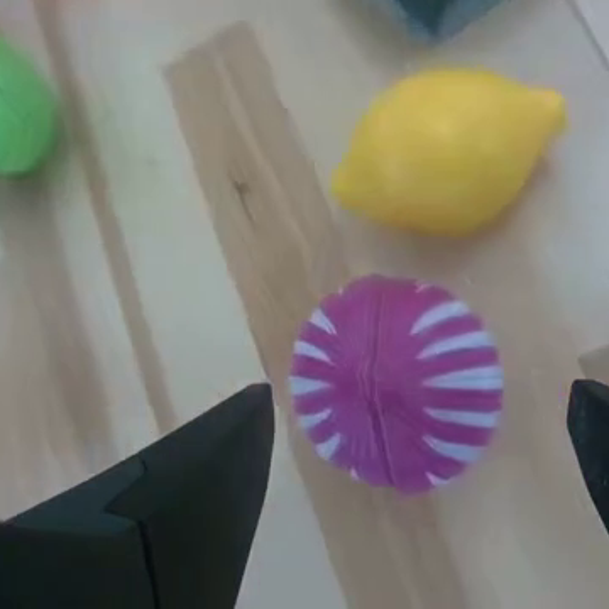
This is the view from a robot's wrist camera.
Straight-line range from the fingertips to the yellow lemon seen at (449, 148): 6 cm.
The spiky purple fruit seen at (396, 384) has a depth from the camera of 12 cm.
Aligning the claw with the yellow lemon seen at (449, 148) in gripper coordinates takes 1 cm right and 5 cm up.
